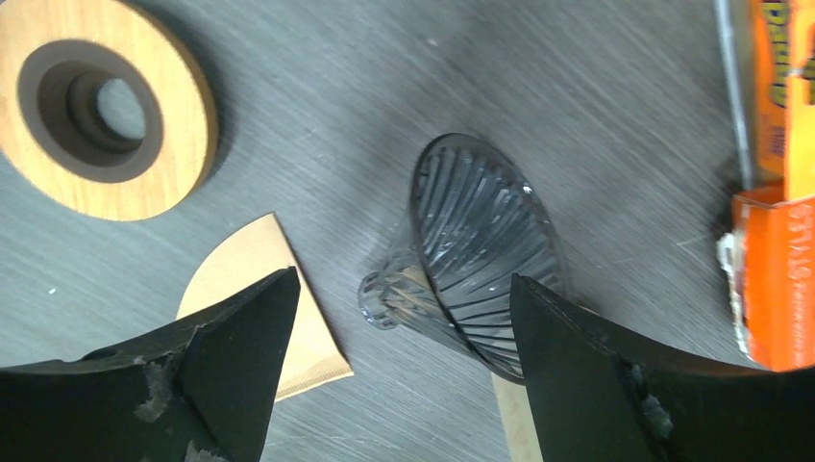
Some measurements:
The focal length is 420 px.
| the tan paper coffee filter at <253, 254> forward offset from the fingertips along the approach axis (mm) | 56 |
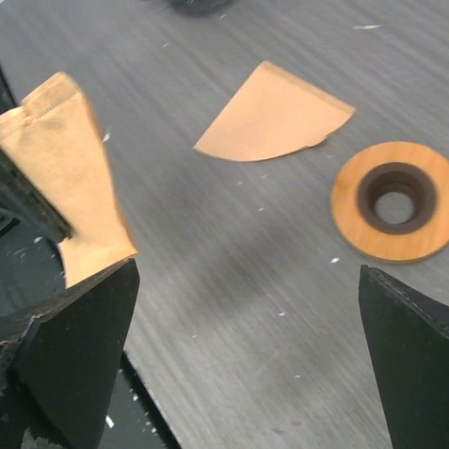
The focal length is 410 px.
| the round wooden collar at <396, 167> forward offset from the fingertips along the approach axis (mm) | 161 |
